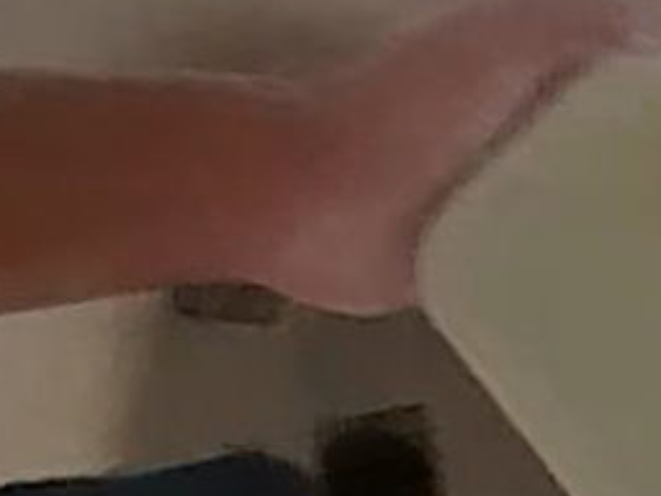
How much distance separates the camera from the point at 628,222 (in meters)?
0.47

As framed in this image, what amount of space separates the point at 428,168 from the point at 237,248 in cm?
6.2

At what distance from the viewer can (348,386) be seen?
1539 mm

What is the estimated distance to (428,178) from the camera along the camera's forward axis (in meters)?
0.44

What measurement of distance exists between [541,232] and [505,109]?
0.167 ft

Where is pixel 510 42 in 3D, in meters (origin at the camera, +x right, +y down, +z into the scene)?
(0.046, -0.052, 0.432)

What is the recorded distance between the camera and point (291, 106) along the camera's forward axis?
45.4 cm

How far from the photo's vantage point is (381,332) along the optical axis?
4.989ft

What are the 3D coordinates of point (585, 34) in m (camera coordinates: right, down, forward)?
(0.064, -0.054, 0.425)

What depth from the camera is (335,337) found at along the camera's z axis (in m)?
1.54

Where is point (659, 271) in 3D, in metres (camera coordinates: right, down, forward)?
(0.092, 0.006, 0.471)

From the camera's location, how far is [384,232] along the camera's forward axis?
1.497 ft

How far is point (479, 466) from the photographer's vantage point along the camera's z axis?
148.2 cm

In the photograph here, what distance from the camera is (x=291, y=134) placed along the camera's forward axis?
453 mm

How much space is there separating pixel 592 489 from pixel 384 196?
0.09 metres
